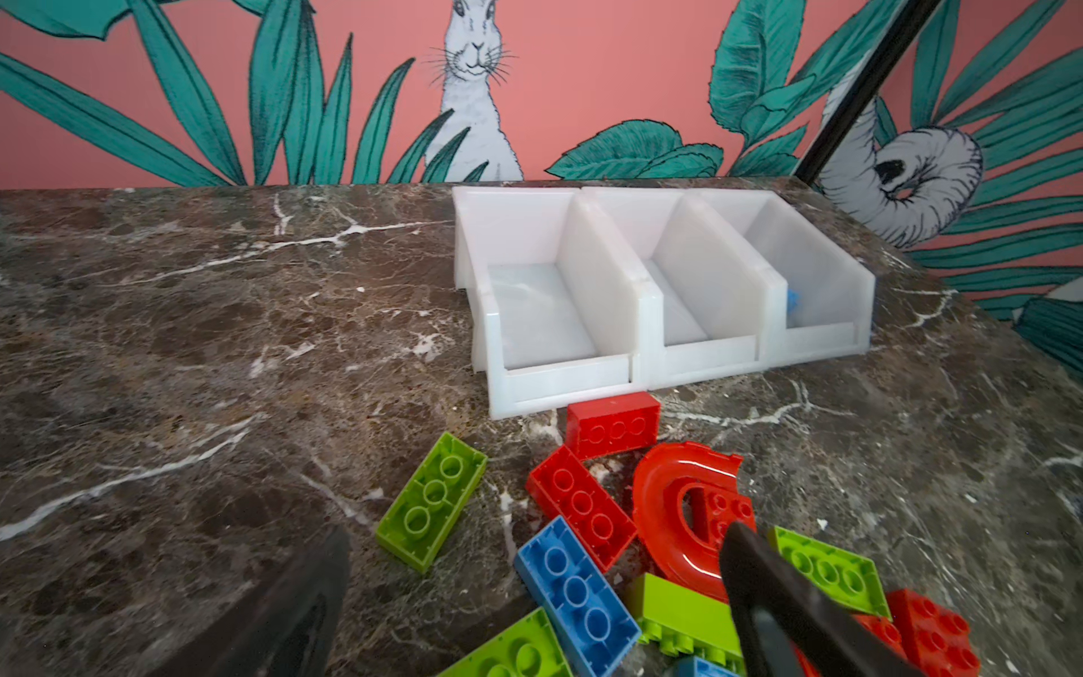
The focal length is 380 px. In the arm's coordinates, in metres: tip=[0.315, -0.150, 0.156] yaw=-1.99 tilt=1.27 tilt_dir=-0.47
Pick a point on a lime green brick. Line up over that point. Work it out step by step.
Lime green brick: at (419, 520)
Where the gripper would land: (482, 643)
Offset right in the image ~ -0.040 m
Offset up in the image ~ 0.050 m
Image right, in the arm's axes = (cos(yaw), sin(yaw)) = (cos(-1.99), sin(-1.99)) = (-0.407, -0.913)
Image up, in the arm's axes = (-sin(yaw), cos(yaw)) = (0.913, -0.407)
Move = offset right * image right + offset up * image up = -0.040 * (-0.407, -0.913) + 0.050 * (0.913, -0.407) = (0.062, 0.016) m
New position = tip + move = (0.315, -0.150) + (0.062, 0.016) = (0.377, -0.134) m
Distance to move = sqrt(0.062**2 + 0.016**2) = 0.064 m
Already lined up (within 0.02 m)? 0.064 >= 0.02, so no
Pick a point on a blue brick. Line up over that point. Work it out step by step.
Blue brick: at (595, 626)
Where the gripper would land: (482, 643)
Offset right in the image ~ 0.056 m
Offset up in the image ~ 0.006 m
Image right, in the arm's axes = (cos(yaw), sin(yaw)) = (cos(-1.99), sin(-1.99)) = (-0.407, -0.913)
Image up, in the arm's axes = (-sin(yaw), cos(yaw)) = (0.913, -0.407)
Move = offset right * image right + offset up * image up = 0.056 * (-0.407, -0.913) + 0.006 * (0.913, -0.407) = (-0.017, -0.054) m
New position = tip + move = (0.315, -0.150) + (-0.017, -0.054) = (0.298, -0.204) m
Distance to move = sqrt((-0.017)**2 + (-0.054)**2) = 0.057 m
Already lined up (within 0.02 m)? 0.057 >= 0.02, so no
